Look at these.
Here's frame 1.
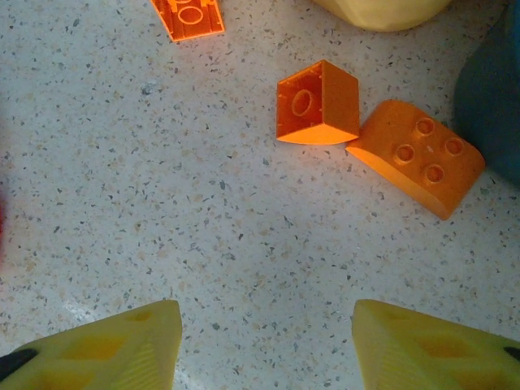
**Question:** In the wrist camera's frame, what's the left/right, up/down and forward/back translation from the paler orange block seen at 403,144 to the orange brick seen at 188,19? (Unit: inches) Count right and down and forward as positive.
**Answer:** -4.2, -2.8, 0.9

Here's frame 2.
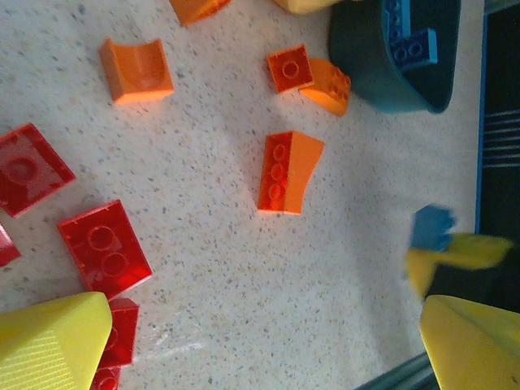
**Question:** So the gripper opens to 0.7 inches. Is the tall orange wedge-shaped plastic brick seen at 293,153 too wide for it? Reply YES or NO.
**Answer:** YES

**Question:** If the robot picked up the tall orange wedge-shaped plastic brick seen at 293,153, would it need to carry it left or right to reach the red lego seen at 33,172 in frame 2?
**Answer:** left

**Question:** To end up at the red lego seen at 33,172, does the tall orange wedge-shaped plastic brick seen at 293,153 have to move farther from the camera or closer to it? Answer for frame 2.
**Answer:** closer

